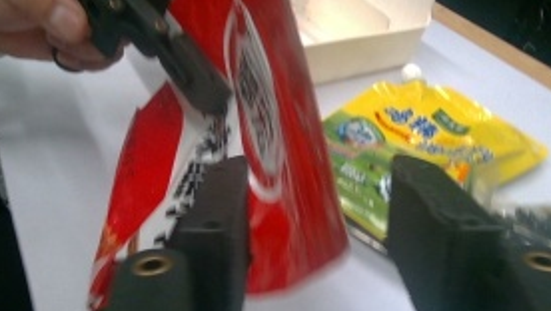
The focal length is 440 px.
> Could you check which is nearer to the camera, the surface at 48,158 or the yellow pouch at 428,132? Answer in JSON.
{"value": "surface at 48,158"}
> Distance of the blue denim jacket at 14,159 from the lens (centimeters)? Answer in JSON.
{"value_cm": null}
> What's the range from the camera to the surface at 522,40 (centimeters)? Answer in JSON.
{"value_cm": 178.9}
